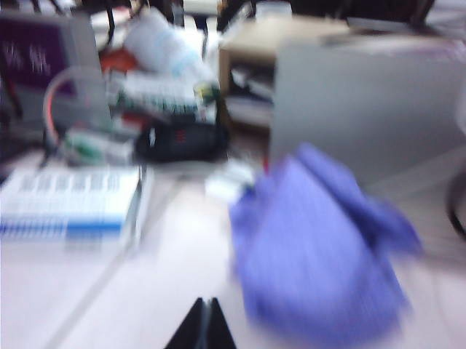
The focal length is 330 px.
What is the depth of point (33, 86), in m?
0.393
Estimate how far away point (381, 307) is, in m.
0.214
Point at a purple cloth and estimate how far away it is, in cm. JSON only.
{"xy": [314, 240], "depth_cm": 23.8}
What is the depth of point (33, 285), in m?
0.267
